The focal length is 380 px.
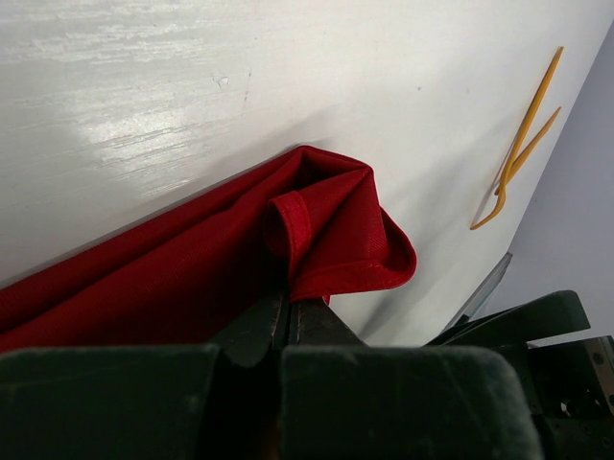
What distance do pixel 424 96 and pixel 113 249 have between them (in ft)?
0.503

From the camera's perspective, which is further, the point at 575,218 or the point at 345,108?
the point at 575,218

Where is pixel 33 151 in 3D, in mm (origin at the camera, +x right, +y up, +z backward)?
(-52, 16, -70)

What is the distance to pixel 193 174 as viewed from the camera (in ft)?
0.327

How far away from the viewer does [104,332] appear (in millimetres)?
86

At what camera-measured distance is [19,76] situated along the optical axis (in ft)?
0.210

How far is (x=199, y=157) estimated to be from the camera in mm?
99

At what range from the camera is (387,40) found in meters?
0.138

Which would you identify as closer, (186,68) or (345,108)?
(186,68)

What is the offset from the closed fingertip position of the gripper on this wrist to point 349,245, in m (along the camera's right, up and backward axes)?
(0.018, 0.013, 0.034)

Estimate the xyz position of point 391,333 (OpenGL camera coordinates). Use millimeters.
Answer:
(72, -86, -328)

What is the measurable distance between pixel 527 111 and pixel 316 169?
0.305 meters

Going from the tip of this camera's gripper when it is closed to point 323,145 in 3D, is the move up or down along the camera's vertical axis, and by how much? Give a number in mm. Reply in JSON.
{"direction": "up", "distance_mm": 49}

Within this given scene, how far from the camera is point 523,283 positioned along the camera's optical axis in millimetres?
738

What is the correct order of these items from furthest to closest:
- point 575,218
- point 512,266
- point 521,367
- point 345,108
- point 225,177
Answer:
point 512,266
point 575,218
point 521,367
point 345,108
point 225,177

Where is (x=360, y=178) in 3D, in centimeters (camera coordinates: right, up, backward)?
(1.7, 1.9, -12.9)

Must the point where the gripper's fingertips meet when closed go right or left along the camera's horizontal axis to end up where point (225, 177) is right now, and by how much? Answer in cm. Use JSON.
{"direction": "left", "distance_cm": 1.8}

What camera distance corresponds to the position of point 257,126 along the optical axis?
10.9 centimetres

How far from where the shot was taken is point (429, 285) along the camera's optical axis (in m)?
0.354

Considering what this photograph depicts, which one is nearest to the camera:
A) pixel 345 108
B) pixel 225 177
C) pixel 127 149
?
pixel 127 149

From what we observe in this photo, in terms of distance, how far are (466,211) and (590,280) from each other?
47.9cm

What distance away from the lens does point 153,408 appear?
0.101 feet

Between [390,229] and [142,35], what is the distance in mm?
97

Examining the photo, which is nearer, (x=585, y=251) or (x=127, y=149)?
(x=127, y=149)

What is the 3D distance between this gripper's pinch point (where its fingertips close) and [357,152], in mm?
57

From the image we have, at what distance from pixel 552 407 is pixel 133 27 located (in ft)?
0.864

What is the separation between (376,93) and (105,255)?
113mm
